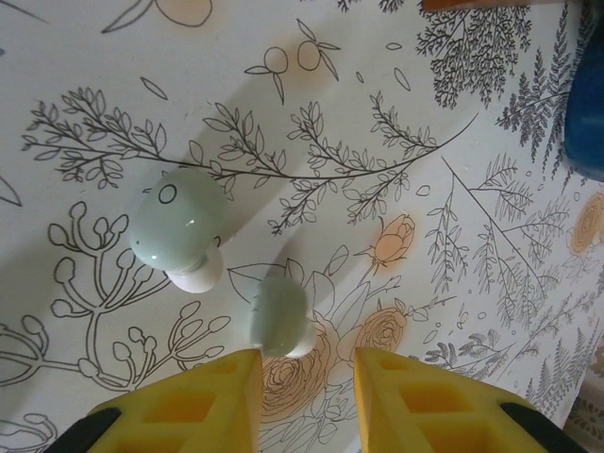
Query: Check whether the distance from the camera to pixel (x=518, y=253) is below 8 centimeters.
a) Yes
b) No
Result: b) No
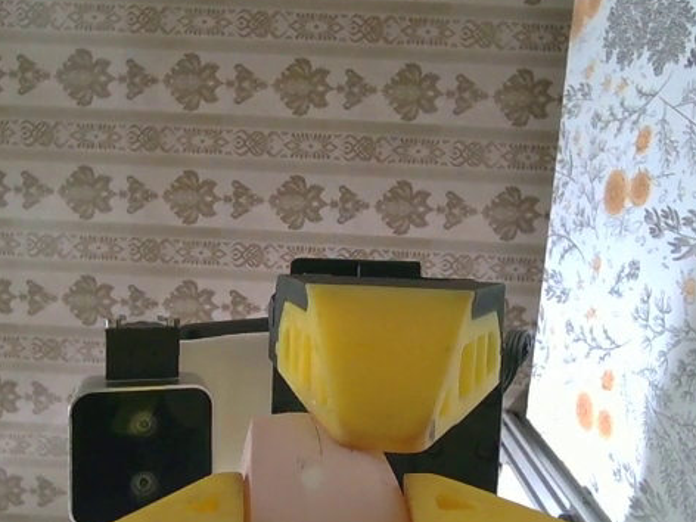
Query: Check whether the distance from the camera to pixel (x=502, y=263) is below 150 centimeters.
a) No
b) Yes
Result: b) Yes
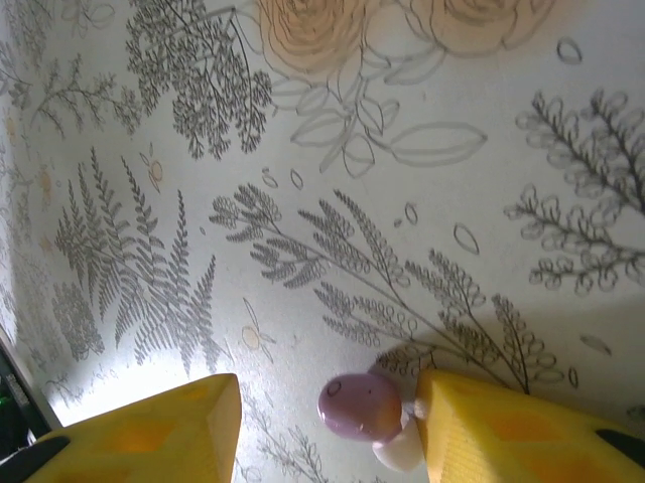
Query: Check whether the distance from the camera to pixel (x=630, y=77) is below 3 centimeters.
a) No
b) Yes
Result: a) No
